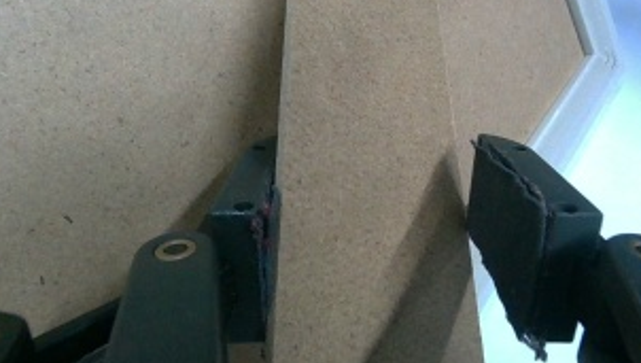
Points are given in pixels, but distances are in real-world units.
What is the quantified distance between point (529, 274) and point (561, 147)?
0.421 feet

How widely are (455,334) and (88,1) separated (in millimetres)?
99

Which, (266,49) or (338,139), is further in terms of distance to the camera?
(266,49)

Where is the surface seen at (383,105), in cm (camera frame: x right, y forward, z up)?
(1.3, 9.2, 1.6)

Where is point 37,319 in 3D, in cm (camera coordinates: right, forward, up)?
(-5.5, 9.3, -2.7)

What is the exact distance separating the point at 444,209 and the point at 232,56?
62 mm

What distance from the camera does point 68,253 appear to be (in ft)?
0.314

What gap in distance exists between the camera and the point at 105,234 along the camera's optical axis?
0.324 feet

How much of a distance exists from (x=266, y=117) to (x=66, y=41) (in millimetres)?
47

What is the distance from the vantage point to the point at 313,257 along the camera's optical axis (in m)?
0.079

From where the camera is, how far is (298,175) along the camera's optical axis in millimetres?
82

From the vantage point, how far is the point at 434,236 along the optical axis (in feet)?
0.299

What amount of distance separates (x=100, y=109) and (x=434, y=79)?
0.071 m

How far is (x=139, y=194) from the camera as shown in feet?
0.336

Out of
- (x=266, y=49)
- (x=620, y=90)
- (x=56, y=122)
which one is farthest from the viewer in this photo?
(x=620, y=90)

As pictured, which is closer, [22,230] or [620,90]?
[22,230]

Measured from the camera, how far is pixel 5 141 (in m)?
0.089

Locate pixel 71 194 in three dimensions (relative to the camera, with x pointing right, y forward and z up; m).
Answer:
(-0.050, 0.095, -0.002)

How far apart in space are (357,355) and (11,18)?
0.089 meters

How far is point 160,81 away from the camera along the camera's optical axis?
103mm

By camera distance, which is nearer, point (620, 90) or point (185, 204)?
point (185, 204)

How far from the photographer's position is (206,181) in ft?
0.362

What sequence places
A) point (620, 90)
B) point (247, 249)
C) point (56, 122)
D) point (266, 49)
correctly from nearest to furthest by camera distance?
point (247, 249)
point (56, 122)
point (266, 49)
point (620, 90)
